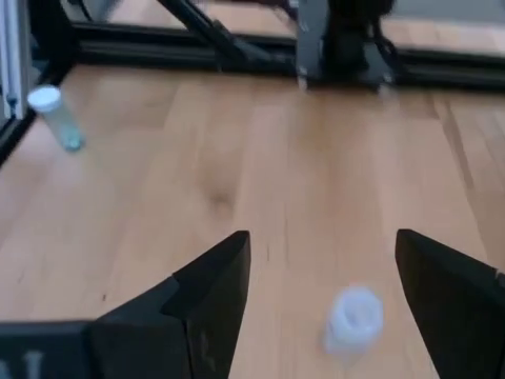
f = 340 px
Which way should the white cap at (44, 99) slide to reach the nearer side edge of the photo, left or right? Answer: left
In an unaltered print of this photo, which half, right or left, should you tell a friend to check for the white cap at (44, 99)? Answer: left
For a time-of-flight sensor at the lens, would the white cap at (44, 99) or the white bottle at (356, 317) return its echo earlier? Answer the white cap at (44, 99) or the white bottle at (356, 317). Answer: the white bottle
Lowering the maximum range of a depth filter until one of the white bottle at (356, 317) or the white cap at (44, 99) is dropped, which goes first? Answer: the white cap
